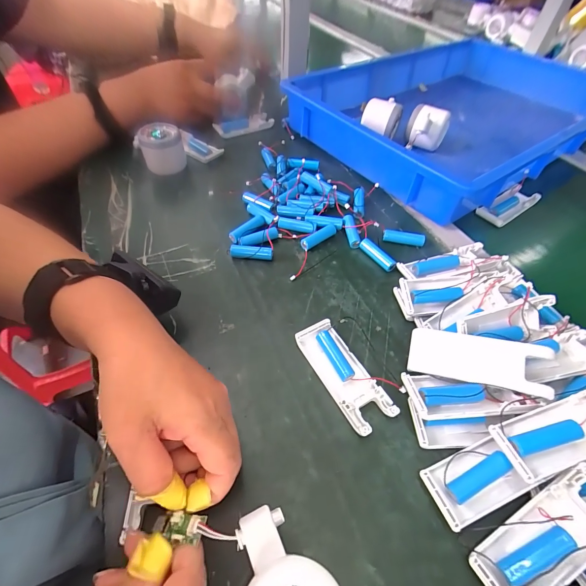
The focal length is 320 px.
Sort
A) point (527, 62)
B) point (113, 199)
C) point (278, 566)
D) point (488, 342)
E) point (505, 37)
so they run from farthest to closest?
point (505, 37), point (527, 62), point (113, 199), point (488, 342), point (278, 566)

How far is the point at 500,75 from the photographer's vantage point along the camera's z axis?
0.723m

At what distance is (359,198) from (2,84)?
69.7 centimetres

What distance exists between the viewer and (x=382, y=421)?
267 mm

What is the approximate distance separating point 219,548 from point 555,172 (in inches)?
30.04

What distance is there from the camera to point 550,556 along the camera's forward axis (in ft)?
0.656

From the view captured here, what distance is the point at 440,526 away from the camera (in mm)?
223

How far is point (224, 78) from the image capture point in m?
0.574

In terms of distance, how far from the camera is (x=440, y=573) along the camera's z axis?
0.682ft

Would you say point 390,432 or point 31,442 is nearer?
point 31,442

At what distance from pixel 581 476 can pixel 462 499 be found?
0.082 m

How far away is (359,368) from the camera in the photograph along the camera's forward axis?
291 mm

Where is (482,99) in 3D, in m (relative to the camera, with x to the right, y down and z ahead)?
(0.410, -0.417, 0.683)

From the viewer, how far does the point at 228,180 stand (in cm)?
48.5

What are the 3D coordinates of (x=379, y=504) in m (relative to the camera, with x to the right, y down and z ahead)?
(0.063, 0.154, 0.230)

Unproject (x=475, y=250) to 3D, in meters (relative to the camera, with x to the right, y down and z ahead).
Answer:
(0.214, -0.049, 0.371)

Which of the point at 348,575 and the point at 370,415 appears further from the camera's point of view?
the point at 370,415

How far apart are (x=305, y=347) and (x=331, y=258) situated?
0.408ft

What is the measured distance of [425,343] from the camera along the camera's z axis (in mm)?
279

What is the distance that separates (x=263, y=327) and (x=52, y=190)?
385 millimetres

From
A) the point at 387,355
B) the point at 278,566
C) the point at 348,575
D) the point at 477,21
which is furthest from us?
the point at 477,21

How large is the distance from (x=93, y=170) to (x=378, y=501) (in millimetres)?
542

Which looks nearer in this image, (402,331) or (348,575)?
(348,575)
